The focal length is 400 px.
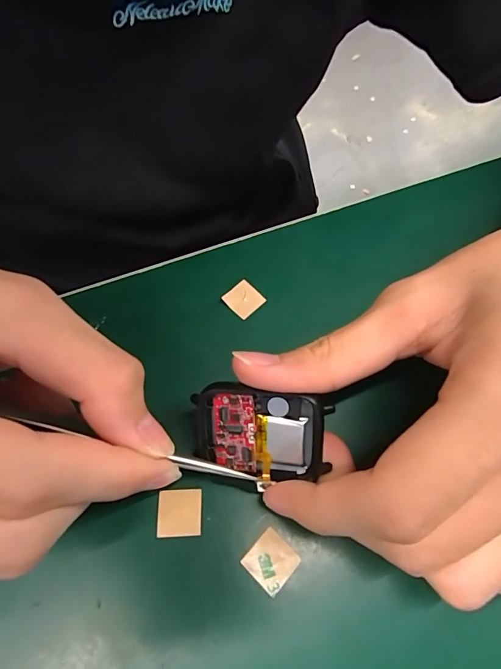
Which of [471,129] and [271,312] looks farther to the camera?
[471,129]

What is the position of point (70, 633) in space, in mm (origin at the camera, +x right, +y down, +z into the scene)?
(-86, 143, 190)

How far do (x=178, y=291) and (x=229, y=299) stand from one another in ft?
0.083

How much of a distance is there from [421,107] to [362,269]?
5.444 feet

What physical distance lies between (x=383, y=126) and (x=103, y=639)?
5.349ft

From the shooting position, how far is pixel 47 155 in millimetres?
286

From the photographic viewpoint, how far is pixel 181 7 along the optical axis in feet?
0.728

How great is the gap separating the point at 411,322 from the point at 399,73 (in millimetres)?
1772

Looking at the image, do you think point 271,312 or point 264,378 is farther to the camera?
point 271,312

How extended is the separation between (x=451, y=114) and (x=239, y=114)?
1.616 meters

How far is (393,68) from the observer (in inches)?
59.33

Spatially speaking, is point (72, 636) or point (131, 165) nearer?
point (72, 636)

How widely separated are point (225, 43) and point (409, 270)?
18.0 centimetres

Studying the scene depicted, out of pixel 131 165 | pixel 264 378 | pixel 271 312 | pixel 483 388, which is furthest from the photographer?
pixel 131 165

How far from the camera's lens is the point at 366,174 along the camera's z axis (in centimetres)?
132.3

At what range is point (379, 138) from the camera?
1.396 m

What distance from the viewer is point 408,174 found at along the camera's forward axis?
4.390ft

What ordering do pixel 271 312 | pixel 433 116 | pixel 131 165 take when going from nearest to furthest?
pixel 271 312
pixel 131 165
pixel 433 116

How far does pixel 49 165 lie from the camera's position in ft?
0.951

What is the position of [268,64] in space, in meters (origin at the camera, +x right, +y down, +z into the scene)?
(0.011, -0.169, 0.248)

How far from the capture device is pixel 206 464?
0.137 meters

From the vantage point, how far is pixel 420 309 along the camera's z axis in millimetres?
128

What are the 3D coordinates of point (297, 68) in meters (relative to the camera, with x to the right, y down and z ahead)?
(0.030, -0.168, 0.251)
